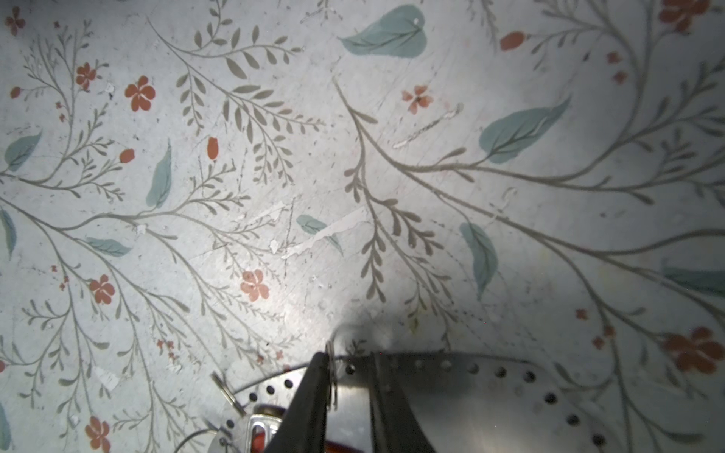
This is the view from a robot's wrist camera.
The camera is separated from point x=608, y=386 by 10 cm.
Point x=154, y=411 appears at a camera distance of 13 cm.
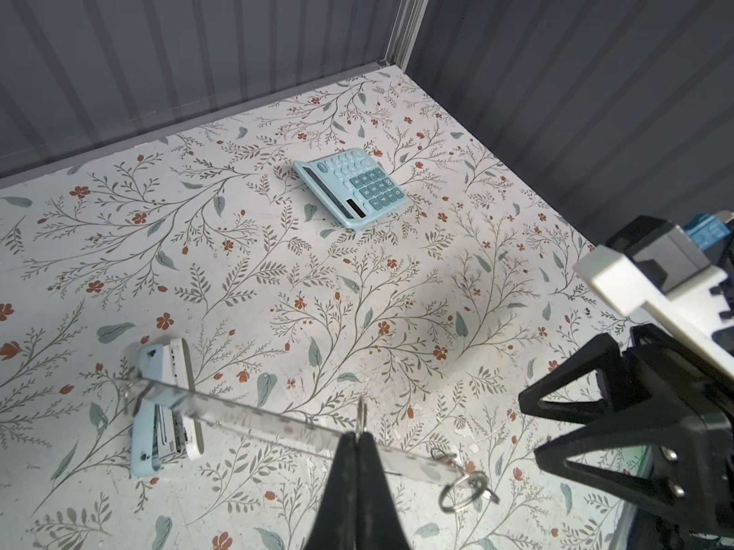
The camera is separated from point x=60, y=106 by 36 cm.
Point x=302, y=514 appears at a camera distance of 28 cm.
